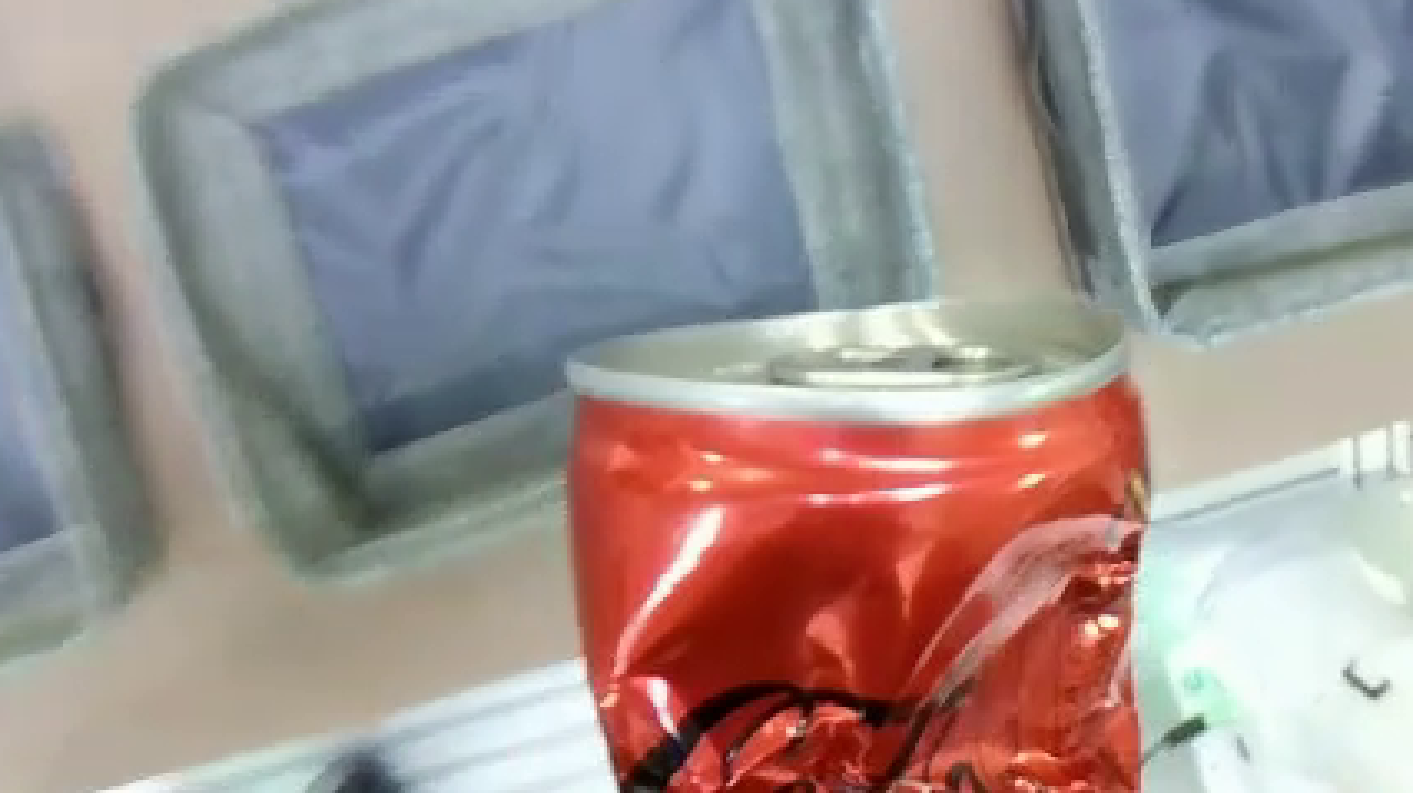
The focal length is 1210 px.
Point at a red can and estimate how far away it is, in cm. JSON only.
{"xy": [854, 522], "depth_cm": 9.6}
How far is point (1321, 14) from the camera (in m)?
0.528
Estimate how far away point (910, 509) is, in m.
0.096
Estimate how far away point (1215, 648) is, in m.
0.766
